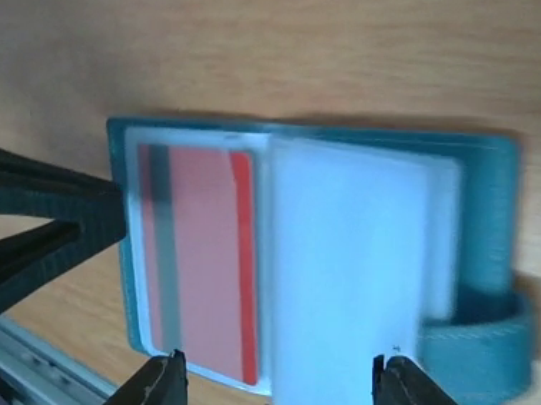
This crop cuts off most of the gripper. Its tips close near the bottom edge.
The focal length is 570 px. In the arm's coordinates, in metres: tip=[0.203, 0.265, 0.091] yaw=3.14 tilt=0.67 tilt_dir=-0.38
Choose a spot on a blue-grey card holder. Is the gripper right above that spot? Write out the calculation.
Blue-grey card holder: pixel (478, 354)
Spot straight below the gripper: (425, 276)
Offset right in the picture ≈ 0.015 m
Offset up in the picture ≈ -0.018 m
Picture right, in the arm's axes = (cos(yaw), sin(yaw)) = (cos(3.14), sin(3.14)) = (-1.000, 0.002)
Picture up, in the arm's axes = (-sin(yaw), cos(yaw)) = (-0.002, -1.000)
Move = offset right · picture right + offset up · picture up = 0.015 · (-1.000, 0.002) + (-0.018) · (-0.002, -1.000) = (-0.015, 0.018) m
Goal = tip + move = (0.203, 0.265) + (-0.015, 0.018) = (0.188, 0.283) m
Distance to move = √((-0.015)² + 0.018²) = 0.023 m
Lined up (within 0.02 m)? 0.023 ≥ 0.02, so no
